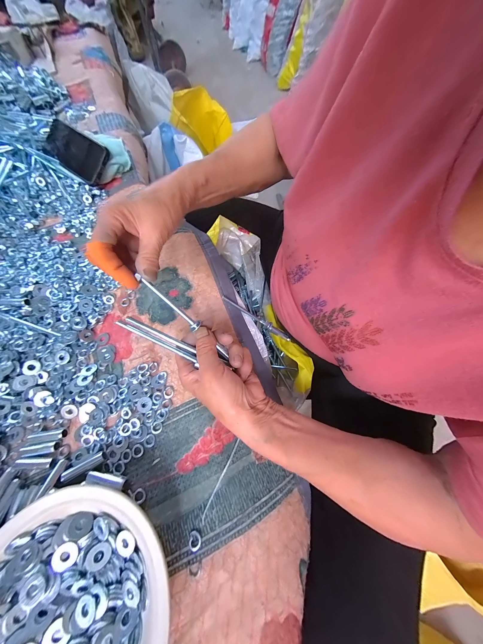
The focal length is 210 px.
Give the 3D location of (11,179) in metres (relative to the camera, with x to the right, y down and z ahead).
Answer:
(-0.421, -0.261, 0.389)

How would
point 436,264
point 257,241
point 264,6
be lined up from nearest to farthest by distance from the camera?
point 436,264 → point 257,241 → point 264,6

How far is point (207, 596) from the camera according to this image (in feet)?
0.619

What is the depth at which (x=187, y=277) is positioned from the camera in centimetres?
34.5

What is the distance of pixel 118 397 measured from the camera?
26.7 centimetres

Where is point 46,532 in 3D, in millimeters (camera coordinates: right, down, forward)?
(-174, 188, 190)

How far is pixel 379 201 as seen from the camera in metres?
0.170

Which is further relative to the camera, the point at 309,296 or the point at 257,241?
the point at 257,241

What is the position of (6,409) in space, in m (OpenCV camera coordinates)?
(-0.286, 0.106, 0.258)

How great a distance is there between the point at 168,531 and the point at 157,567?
0.047m

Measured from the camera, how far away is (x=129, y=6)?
1586mm

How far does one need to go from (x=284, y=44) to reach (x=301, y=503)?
2685 mm

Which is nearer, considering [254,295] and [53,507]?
[53,507]

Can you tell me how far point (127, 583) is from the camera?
0.183 meters

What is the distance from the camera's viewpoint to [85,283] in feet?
1.090

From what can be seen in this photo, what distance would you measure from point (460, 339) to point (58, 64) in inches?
48.24

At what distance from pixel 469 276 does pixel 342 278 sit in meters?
0.100

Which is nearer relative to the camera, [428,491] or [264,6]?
[428,491]

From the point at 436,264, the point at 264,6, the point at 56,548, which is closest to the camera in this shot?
the point at 436,264

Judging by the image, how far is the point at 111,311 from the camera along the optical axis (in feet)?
1.069

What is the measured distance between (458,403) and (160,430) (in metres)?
0.285

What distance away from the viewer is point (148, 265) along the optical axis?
0.226 metres

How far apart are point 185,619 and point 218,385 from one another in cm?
19.7
